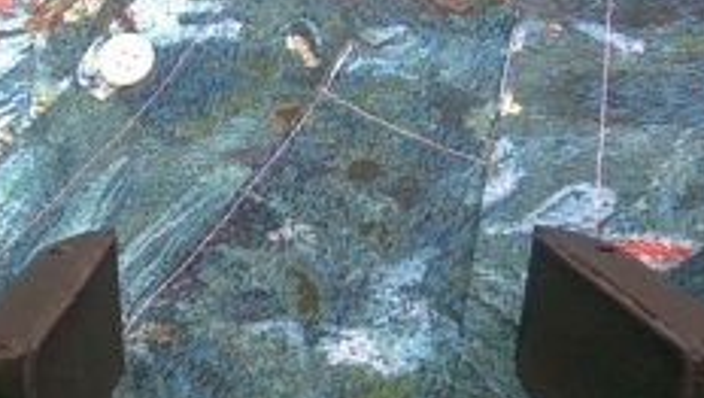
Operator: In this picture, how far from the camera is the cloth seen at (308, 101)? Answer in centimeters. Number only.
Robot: 14.6
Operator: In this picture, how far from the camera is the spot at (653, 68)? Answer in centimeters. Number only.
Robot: 14.5
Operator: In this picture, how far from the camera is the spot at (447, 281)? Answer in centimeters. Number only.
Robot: 11.9
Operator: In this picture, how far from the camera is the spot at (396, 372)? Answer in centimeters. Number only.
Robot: 10.9
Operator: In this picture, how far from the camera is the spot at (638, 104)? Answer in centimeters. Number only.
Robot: 14.0
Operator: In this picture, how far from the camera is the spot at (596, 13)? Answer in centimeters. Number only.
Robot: 15.7
